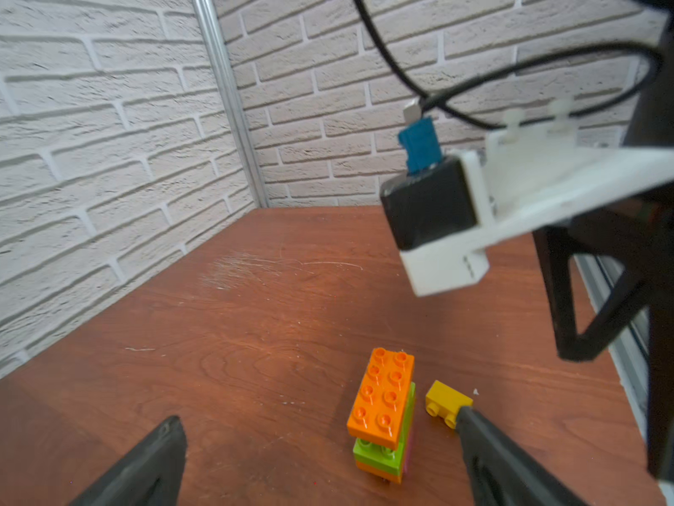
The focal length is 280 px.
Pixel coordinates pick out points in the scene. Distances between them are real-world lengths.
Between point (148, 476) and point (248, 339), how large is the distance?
304mm

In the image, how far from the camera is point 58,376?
372 millimetres

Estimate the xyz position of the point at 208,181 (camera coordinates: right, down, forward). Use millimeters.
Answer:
(-322, -164, 698)

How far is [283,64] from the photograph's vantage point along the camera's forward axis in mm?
651

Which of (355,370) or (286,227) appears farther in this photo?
(286,227)

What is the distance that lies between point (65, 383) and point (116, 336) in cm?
8.0

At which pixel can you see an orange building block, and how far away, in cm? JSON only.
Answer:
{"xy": [383, 408], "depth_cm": 18.5}

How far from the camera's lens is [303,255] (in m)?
0.521

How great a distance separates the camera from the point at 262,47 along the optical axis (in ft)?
2.142

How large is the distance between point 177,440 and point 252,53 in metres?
0.777

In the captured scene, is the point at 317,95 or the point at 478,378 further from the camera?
the point at 317,95

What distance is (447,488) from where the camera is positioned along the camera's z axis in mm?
198

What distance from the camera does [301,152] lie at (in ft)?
2.388

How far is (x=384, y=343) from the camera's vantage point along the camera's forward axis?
1.037 ft

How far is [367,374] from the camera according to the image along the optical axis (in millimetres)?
205

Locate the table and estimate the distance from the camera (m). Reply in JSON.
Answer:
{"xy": [232, 350], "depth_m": 0.350}

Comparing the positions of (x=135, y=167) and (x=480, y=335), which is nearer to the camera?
(x=480, y=335)

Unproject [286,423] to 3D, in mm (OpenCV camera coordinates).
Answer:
(-47, 149, 259)

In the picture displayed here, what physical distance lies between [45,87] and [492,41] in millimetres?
724
